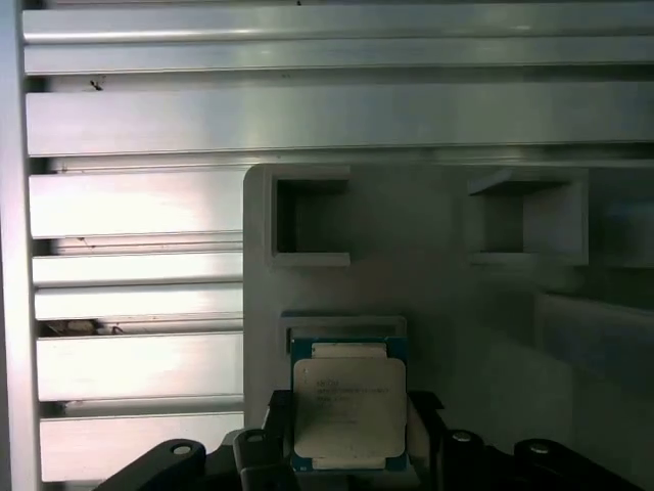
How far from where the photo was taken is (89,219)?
0.196m

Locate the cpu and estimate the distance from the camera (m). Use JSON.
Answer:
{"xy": [347, 411], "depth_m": 0.151}

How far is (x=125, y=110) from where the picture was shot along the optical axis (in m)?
0.196

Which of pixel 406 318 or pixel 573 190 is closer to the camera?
pixel 573 190

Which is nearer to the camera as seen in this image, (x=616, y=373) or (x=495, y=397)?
(x=616, y=373)

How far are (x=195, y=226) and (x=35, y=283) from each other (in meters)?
0.083

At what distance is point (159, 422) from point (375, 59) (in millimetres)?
208

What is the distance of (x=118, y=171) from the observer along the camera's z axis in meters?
0.197

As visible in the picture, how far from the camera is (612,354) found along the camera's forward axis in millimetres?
146

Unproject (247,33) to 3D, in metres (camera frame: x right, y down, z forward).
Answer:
(-0.038, -0.107, 0.197)

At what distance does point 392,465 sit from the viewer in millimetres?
153

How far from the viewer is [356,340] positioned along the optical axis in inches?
6.29

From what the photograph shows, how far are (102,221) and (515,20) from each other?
0.745 ft

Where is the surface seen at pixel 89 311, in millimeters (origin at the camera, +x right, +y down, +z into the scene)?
(-116, 29, 197)

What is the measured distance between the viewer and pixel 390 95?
19.9cm

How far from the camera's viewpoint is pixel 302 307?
0.191 m

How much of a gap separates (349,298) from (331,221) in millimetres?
37
